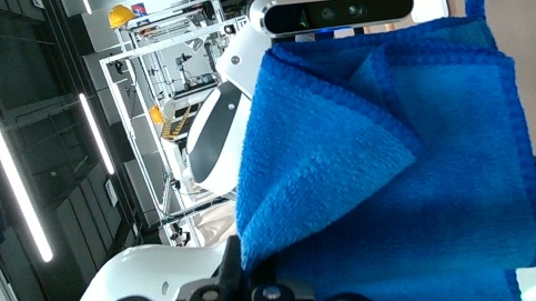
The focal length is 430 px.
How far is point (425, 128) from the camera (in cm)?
16.1
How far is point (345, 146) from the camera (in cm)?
14.4
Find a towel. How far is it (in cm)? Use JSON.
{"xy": [390, 187], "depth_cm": 15.6}
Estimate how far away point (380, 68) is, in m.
0.15
